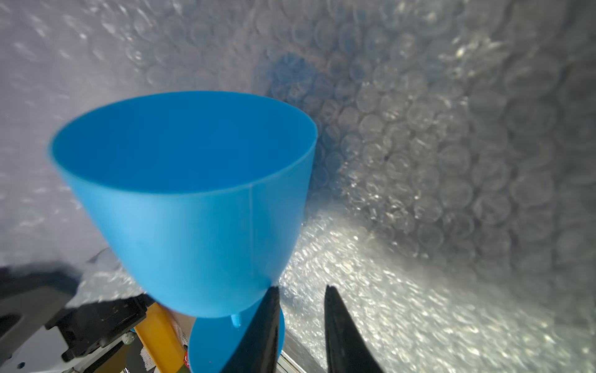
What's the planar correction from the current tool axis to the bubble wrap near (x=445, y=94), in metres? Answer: 0.048 metres to the right, then 0.081 metres up.
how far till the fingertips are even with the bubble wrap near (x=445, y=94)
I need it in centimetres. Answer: Approximately 1.3 centimetres.
